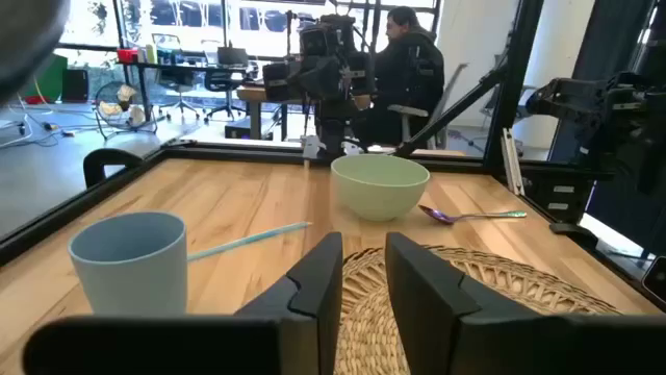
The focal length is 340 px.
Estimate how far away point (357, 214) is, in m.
0.530
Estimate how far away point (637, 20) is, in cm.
217.6
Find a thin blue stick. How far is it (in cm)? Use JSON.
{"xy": [299, 225], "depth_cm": 50.4}
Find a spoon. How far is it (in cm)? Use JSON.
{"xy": [438, 215], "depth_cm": 54.3}
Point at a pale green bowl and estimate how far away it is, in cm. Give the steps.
Pixel: (387, 194)
Edges: (334, 187), (425, 187)
Span in the image = 425 - 334 = 91 px
Actual span: about 13.5 cm
Depth = focal length * actual span / span in the image = 340 * 13.5 / 91 = 50.4 cm
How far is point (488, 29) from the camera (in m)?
4.072
